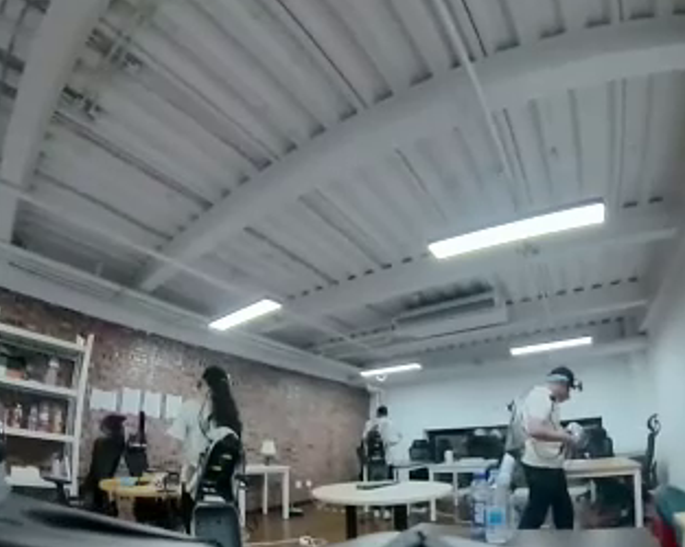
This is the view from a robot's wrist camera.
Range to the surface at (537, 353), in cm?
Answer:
Close to 424 centimetres.
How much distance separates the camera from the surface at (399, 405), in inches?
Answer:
That's 205 inches.
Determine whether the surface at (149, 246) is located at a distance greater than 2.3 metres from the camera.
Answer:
Yes.
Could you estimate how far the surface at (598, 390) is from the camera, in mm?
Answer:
Its depth is about 3721 millimetres.
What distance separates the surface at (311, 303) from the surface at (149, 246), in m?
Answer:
I'd say 2.02 metres.
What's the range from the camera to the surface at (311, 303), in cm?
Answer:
The camera is 442 centimetres from the surface at (311, 303).
